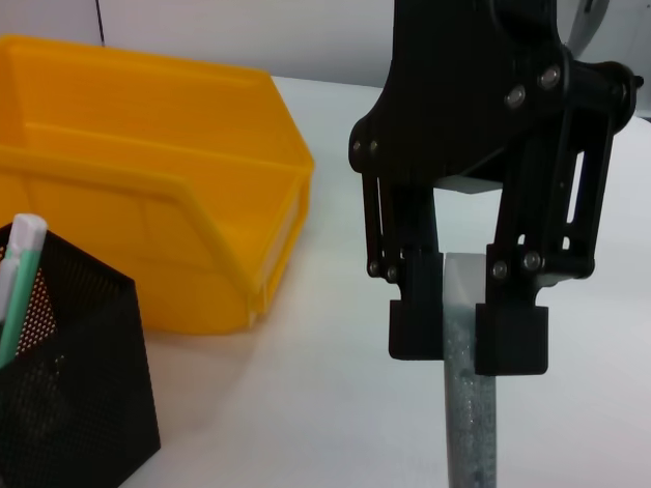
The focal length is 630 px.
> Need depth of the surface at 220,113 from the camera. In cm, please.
About 41.4 centimetres.
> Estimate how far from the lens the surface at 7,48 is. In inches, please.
About 16.3 inches.
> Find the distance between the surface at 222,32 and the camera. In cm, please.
About 70.0 centimetres.
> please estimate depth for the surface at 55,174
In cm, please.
About 30.8 centimetres.
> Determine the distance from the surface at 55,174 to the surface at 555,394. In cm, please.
About 29.1 centimetres.
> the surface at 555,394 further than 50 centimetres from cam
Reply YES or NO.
NO.
